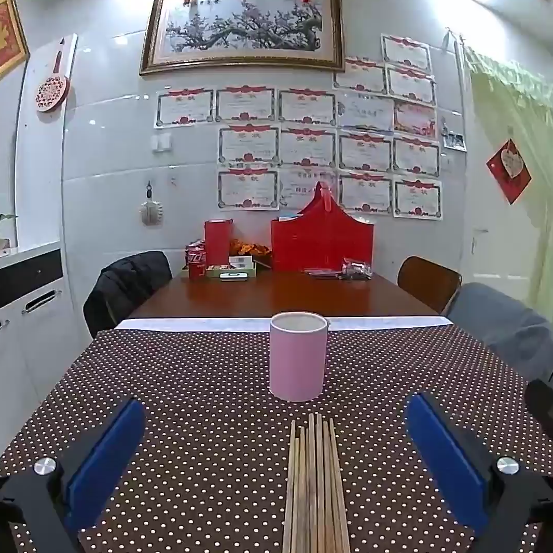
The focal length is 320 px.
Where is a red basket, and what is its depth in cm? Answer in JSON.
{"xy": [321, 240], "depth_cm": 115.5}
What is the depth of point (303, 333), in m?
0.382
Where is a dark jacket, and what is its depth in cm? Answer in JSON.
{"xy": [126, 287], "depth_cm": 86.5}
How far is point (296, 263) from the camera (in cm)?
118.5
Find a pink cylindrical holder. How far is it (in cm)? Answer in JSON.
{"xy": [298, 357], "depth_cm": 39.4}
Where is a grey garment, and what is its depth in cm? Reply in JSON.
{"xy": [510, 334], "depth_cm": 53.1}
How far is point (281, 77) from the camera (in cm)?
108.4
